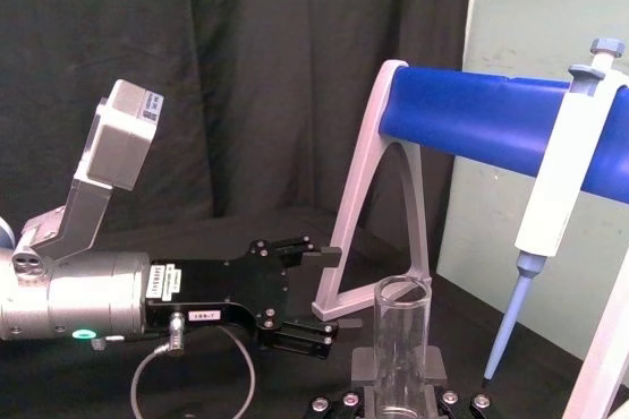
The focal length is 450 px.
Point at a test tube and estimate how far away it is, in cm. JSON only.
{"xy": [401, 296], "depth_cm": 14.0}
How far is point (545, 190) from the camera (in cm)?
27.8
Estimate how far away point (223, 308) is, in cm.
31.0
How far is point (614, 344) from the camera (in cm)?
26.5
